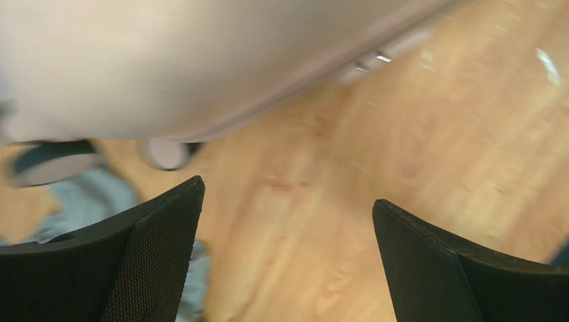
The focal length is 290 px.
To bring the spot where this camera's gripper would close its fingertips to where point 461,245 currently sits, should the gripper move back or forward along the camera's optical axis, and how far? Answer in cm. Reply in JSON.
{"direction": "back", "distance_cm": 6.3}

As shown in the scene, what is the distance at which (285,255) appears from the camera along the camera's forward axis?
1.198ft

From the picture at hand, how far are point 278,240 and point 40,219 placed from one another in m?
0.388

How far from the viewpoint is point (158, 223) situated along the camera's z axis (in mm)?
103

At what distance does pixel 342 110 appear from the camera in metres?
0.318

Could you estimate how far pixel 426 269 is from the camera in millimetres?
91

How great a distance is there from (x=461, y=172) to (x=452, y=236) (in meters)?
0.240

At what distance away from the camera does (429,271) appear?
90 millimetres

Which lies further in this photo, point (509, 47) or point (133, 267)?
point (509, 47)

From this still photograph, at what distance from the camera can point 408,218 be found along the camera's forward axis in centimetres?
11.2

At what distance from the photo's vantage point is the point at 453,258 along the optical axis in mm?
76

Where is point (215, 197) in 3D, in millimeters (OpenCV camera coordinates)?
(-95, 43, 374)

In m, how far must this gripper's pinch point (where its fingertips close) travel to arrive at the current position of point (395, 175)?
0.205

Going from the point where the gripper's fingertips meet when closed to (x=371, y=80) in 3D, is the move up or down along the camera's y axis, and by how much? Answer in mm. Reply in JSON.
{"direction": "up", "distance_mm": 107}

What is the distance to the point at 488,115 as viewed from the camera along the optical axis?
286mm

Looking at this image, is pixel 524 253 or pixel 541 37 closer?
pixel 541 37

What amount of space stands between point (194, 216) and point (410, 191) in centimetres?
25.4

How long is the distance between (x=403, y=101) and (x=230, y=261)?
290 millimetres

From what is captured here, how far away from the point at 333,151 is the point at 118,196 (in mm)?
291

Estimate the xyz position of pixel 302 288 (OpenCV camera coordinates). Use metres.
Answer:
(0.016, 0.158, 0.368)

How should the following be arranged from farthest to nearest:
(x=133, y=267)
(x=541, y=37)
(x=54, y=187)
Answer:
(x=54, y=187) → (x=541, y=37) → (x=133, y=267)

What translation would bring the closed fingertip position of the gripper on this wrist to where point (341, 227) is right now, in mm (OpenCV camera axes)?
(62, 57, 193)

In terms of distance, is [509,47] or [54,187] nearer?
[509,47]

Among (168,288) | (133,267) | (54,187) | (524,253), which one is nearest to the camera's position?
(133,267)

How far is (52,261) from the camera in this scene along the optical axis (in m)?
0.055

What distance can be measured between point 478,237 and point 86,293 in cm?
35.2

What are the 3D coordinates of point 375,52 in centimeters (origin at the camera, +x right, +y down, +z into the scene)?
(6.3, -8.1, 21.1)
